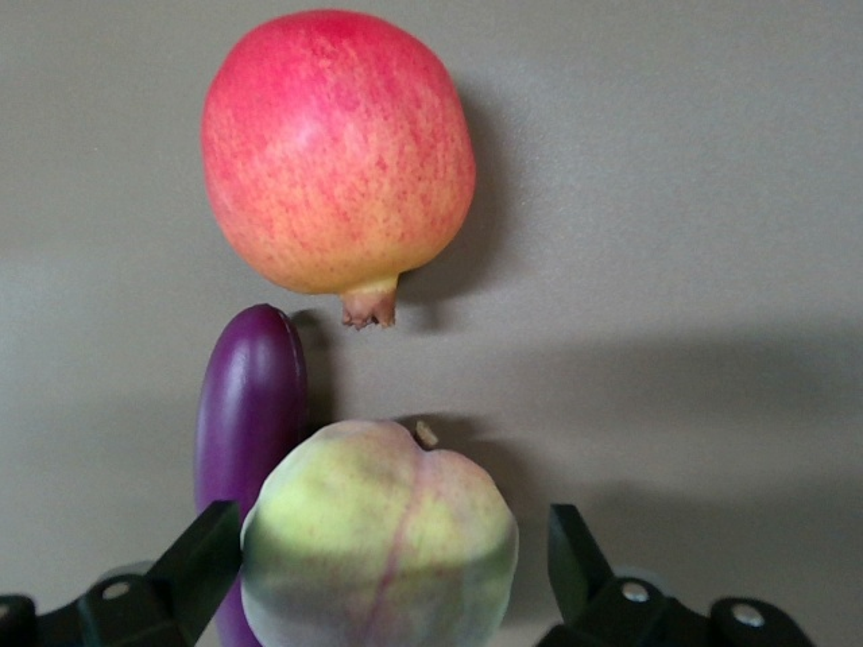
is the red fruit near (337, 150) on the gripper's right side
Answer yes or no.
no
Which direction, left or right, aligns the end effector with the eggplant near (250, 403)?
left
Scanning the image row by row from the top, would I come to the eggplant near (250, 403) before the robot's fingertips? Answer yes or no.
yes
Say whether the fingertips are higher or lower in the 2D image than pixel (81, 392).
lower
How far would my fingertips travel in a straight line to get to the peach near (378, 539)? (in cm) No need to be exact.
roughly 4 cm
